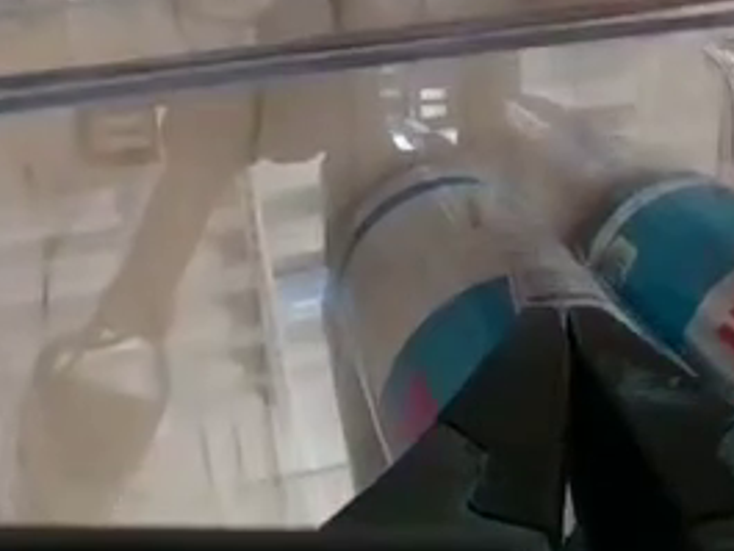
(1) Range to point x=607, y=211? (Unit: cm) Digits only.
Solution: 21.4
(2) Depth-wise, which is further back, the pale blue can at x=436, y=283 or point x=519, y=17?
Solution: point x=519, y=17
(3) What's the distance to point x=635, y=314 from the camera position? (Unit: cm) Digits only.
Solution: 17.8
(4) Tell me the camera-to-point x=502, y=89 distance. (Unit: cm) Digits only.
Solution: 21.6
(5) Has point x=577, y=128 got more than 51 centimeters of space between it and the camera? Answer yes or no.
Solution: no
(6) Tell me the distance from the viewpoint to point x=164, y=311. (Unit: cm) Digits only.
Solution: 22.5
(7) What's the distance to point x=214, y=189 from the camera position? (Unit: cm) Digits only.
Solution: 21.7
